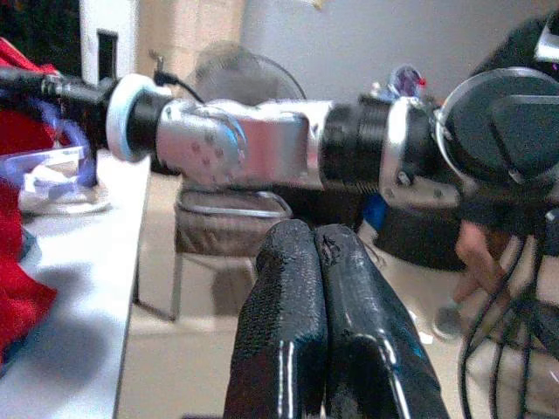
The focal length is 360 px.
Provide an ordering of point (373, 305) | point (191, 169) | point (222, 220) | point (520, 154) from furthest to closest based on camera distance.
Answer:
point (222, 220)
point (191, 169)
point (520, 154)
point (373, 305)

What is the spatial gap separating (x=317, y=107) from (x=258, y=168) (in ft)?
0.196

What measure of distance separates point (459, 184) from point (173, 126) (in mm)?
198

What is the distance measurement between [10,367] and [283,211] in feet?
3.408

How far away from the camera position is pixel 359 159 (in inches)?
9.40

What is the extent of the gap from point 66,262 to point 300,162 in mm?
278

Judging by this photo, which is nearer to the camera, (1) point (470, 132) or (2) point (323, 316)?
(2) point (323, 316)

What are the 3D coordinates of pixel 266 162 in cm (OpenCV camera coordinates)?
(-1.1, -3.6, 25.7)

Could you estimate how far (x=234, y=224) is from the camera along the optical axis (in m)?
1.138

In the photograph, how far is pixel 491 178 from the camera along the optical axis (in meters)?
0.207

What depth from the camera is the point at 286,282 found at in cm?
6.5

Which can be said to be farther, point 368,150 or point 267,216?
point 267,216

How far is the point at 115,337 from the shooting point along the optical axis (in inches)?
11.36

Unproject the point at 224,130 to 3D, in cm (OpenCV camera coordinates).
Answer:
(-4.0, -5.7, 24.7)

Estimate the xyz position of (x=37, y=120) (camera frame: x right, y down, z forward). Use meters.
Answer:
(-0.192, -0.073, 0.276)

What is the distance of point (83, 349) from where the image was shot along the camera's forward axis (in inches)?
10.69

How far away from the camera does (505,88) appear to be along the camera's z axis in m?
0.195

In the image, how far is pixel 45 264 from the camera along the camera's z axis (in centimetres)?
35.7

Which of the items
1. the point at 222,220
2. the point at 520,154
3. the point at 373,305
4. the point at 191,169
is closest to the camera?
the point at 373,305

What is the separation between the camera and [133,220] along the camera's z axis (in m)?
0.477

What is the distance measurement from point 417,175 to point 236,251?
98.9 centimetres

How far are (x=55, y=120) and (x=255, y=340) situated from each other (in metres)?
0.280
